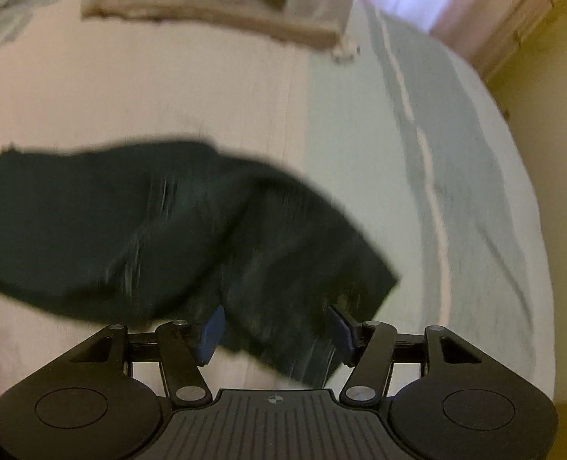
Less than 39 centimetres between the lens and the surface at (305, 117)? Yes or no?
no
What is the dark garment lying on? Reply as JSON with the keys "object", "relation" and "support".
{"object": "dark garment", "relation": "on", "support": "pale sheet"}
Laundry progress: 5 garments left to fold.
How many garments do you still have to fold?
5 garments
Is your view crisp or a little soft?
A little soft.
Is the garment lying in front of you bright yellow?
No, it's dark.
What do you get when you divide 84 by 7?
Dividing 84 by 7 gives 12.
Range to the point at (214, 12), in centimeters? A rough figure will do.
56 centimetres
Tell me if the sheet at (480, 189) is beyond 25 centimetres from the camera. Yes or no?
yes
